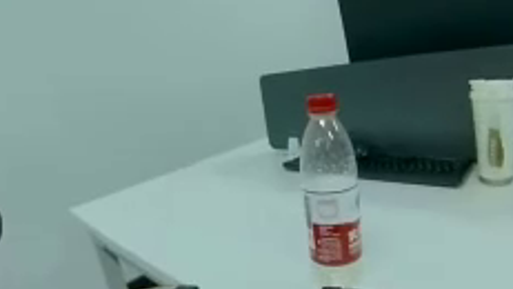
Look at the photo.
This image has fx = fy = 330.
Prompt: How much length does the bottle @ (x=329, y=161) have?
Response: about 19.6 centimetres

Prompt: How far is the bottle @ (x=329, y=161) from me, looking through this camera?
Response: about 35.5 centimetres

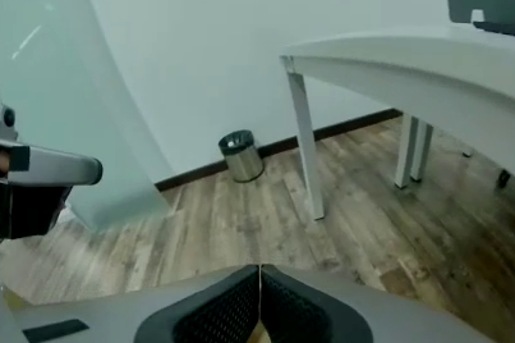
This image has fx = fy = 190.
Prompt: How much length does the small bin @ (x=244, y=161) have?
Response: about 35.0 centimetres

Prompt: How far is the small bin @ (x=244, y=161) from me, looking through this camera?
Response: about 124.3 centimetres

